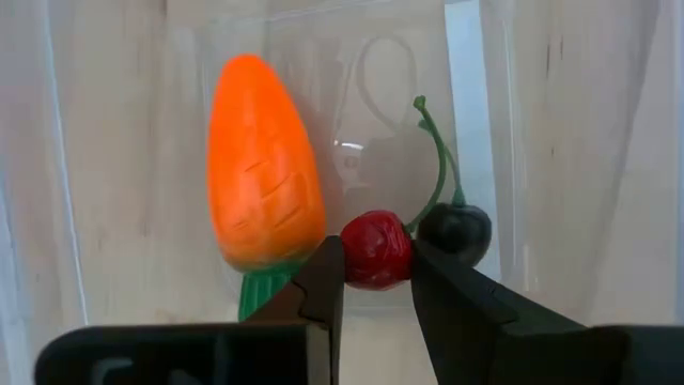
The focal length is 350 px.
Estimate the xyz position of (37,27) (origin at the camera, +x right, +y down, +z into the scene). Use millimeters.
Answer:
(-139, -78, 158)

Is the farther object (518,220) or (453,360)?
(518,220)

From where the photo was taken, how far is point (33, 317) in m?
0.172

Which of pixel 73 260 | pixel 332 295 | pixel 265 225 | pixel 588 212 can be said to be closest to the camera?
pixel 332 295

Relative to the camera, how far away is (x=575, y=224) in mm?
124

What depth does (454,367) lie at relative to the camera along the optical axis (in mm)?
76

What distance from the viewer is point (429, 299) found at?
3.48 inches

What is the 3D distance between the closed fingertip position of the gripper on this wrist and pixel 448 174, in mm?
44

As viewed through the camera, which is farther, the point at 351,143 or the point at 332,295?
the point at 351,143

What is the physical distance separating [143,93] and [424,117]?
120 mm

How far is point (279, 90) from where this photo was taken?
11.0 cm

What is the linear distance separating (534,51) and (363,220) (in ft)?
0.283

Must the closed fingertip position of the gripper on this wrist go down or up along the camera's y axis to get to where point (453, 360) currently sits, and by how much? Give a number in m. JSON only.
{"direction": "down", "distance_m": 0.018}

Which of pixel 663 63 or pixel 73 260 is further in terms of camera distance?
pixel 73 260

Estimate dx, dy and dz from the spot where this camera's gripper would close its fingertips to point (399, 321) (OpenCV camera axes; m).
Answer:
(0.013, 0.031, 0.029)

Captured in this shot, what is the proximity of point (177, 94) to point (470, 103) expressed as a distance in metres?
0.119

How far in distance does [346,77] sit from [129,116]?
98 millimetres

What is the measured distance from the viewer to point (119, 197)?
0.516 ft

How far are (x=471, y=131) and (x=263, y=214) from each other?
0.080 meters

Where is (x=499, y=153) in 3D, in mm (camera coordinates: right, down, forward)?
(58, -16, 126)

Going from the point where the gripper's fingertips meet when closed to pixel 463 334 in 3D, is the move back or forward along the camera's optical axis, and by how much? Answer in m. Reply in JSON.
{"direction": "back", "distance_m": 0.038}

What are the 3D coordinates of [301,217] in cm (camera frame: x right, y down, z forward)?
(-1.2, 0.6, 10.3)

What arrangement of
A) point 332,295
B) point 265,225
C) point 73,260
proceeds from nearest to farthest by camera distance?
point 332,295 → point 265,225 → point 73,260

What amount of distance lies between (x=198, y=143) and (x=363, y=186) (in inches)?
2.88

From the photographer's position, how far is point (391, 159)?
13.3 cm

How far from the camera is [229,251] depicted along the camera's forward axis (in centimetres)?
10.5

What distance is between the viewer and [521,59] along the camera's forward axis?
0.122 m
